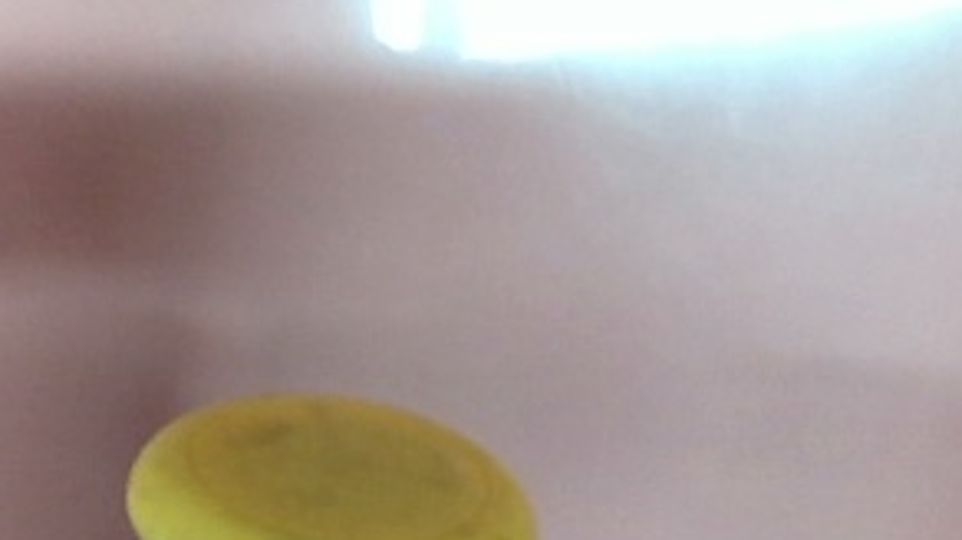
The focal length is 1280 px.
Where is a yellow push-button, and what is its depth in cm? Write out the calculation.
Location: (334, 518)
Edges: (130, 516), (532, 516)
Size in the image = 532 - 130 = 402 px
Actual size ≈ 3.9 cm
Distance from the camera = focal length · actual size / size in the image = 1280 · 3.9 / 402 = 12.4 cm
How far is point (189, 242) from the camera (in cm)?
22.5
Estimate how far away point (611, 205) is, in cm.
21.6
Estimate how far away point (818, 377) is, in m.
0.22
